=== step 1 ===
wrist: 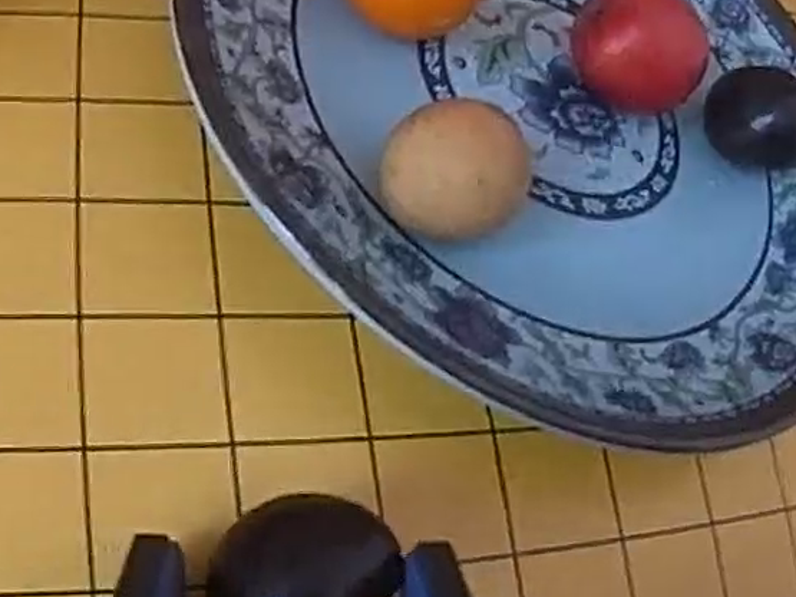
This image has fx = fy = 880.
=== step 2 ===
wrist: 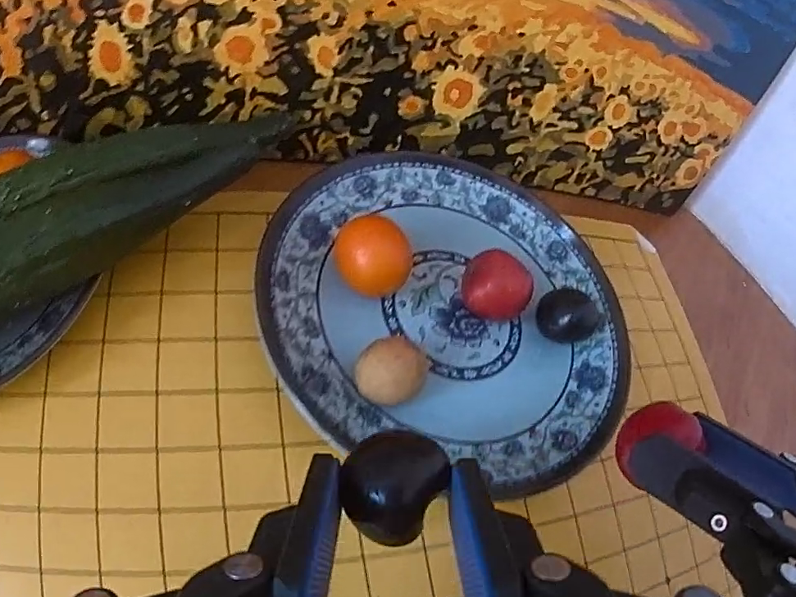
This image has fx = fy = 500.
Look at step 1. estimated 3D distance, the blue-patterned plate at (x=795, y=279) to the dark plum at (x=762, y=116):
4 cm
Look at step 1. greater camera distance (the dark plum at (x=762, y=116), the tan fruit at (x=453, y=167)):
the dark plum
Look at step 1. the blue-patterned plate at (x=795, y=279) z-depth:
18 cm
